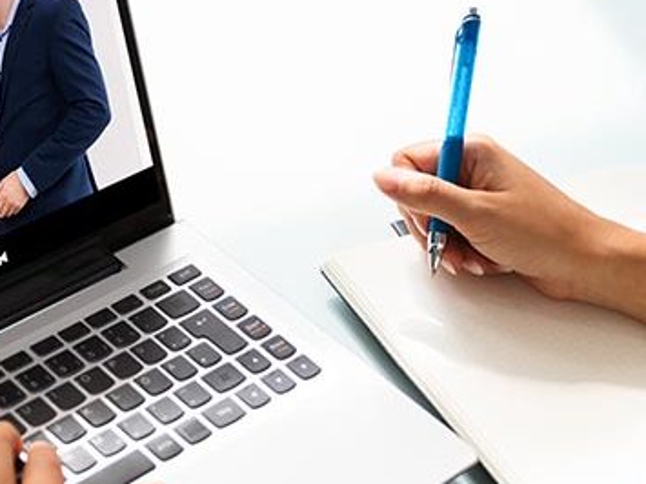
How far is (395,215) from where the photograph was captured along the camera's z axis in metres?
1.06

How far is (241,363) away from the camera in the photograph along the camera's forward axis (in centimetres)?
89

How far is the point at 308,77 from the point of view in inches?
46.0

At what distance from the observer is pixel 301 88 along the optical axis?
3.80 ft

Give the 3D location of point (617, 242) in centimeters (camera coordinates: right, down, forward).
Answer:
(17, 0, 94)

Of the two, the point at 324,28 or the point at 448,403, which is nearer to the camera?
the point at 448,403

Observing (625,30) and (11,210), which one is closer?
(11,210)

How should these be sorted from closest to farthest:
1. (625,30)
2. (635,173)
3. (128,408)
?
(128,408)
(635,173)
(625,30)

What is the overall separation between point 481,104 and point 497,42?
0.24 feet

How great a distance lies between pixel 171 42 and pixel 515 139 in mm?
263

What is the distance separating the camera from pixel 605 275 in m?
0.93

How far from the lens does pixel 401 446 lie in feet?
2.78

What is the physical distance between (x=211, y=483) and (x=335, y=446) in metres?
0.07

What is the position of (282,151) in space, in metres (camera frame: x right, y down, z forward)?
(-0.03, -0.06, 1.11)

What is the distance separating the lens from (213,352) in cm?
89

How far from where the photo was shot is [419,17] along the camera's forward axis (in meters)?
1.22

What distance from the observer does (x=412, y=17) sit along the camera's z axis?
1.22 m

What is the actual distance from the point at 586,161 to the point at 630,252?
19 centimetres

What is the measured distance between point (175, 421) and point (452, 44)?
1.51 ft

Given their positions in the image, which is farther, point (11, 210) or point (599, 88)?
point (599, 88)

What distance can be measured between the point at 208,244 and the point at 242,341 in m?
0.08

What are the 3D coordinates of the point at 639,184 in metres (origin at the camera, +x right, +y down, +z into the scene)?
(0.20, -0.04, 1.04)

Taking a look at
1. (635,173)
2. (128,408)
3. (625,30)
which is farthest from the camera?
(625,30)
